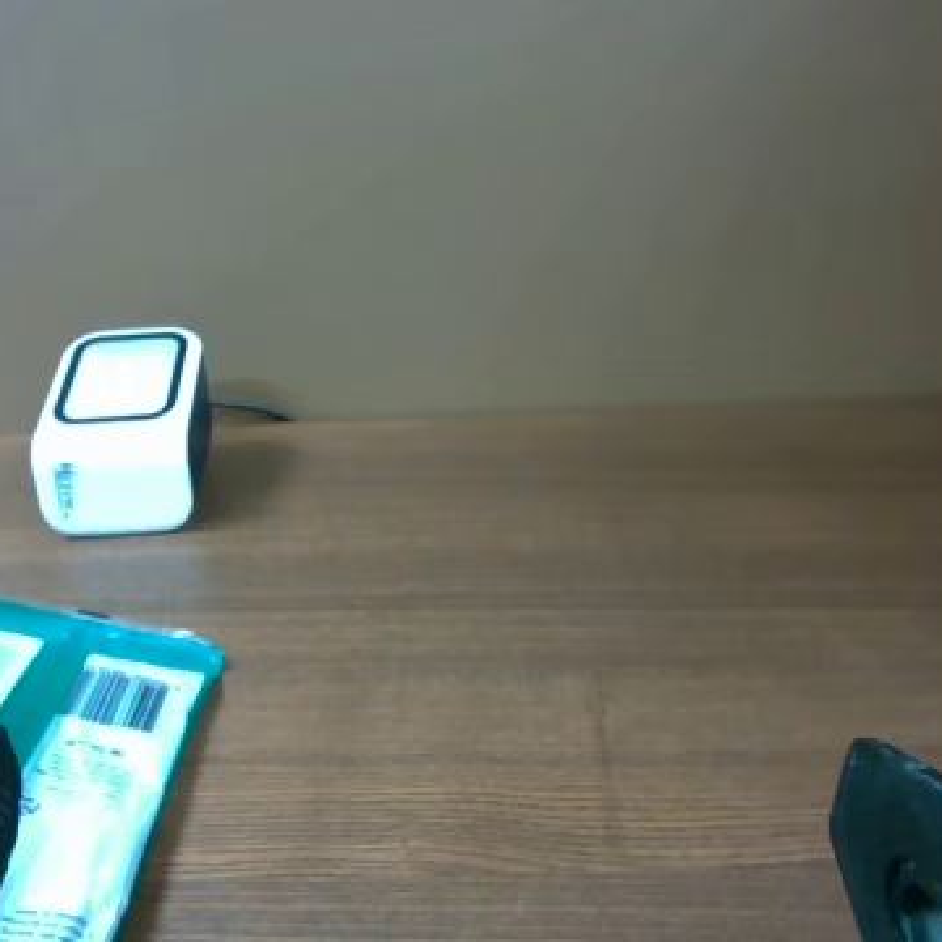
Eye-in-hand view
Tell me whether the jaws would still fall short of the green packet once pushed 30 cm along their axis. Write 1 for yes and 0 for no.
0
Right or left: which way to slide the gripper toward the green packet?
left
